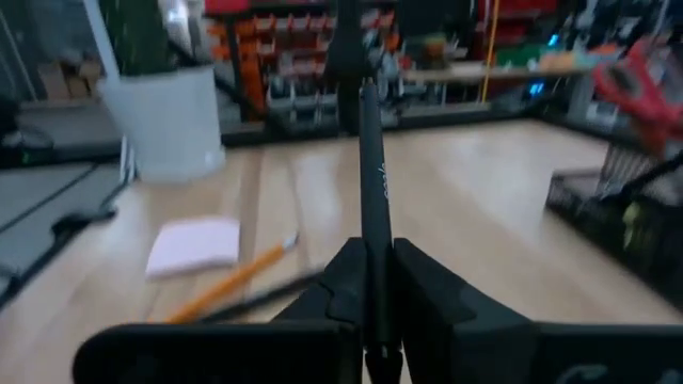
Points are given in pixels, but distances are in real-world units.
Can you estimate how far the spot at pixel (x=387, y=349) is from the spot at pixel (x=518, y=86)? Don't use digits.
four hundred seventy-eight centimetres
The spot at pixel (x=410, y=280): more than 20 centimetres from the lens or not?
no
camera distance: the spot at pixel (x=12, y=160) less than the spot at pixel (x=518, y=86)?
yes
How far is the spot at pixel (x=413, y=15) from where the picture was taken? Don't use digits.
four hundred thirty-seven centimetres
